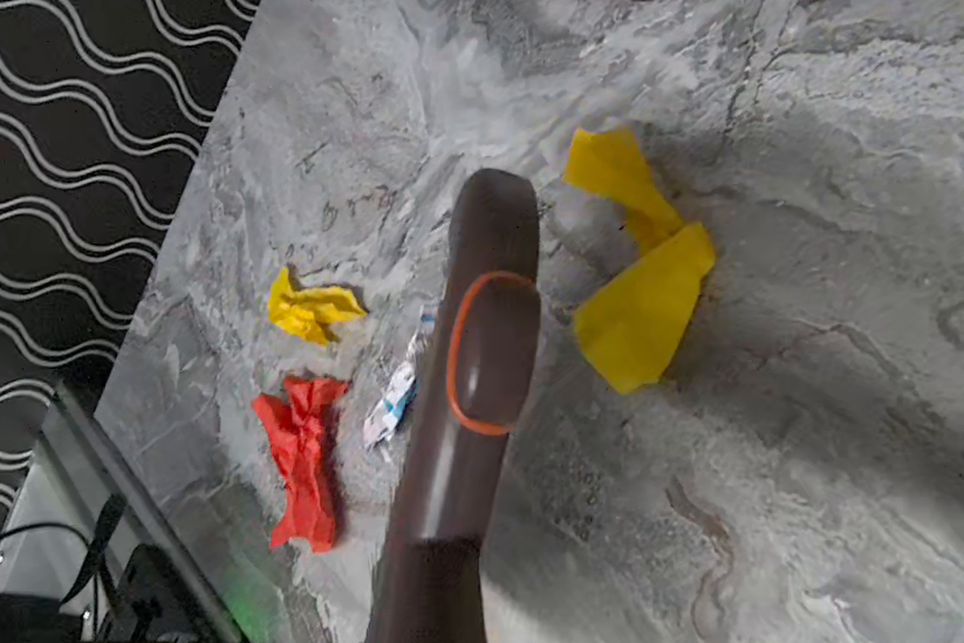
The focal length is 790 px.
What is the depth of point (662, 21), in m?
0.31
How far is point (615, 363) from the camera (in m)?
0.27
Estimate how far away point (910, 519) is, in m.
0.22
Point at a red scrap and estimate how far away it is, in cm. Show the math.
Pixel: (296, 419)
Edge pixels: (290, 541), (300, 378)
Size in the image = √((300 - 290)² + (541 - 378)²) = 163 px
Actual size ≈ 7.7 cm
Distance from the camera = focal length · actual size / size in the image = 790 · 7.7 / 163 = 37.3 cm
